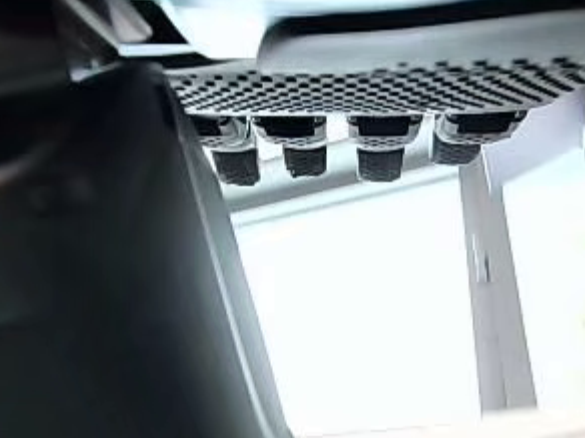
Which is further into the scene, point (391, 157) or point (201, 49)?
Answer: point (391, 157)
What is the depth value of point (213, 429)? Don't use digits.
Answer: six centimetres
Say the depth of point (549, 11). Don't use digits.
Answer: five centimetres
